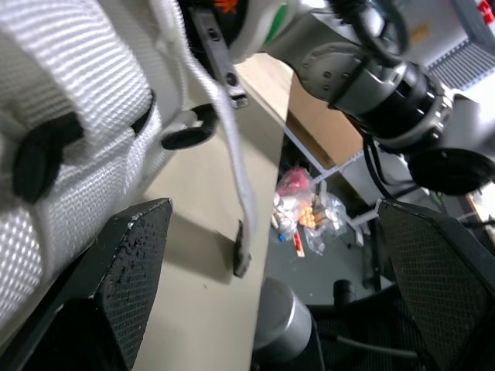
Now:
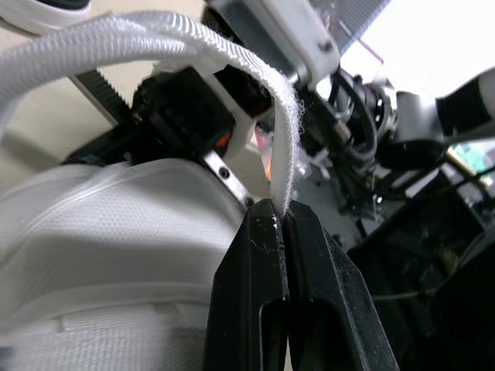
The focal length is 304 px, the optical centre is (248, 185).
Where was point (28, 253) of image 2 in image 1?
out of view
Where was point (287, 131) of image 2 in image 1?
moved
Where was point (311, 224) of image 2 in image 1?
on the gripper
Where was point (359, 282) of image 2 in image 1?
on the gripper
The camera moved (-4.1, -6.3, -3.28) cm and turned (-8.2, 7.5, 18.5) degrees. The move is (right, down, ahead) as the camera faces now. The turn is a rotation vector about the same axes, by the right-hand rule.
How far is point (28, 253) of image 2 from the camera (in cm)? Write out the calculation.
Match in image 1: out of view, so can't triangulate
Depth ≈ 7.4 cm
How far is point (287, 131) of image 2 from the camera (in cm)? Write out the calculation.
Match in image 1: it moved, so can't triangulate
Depth ≈ 8.5 cm
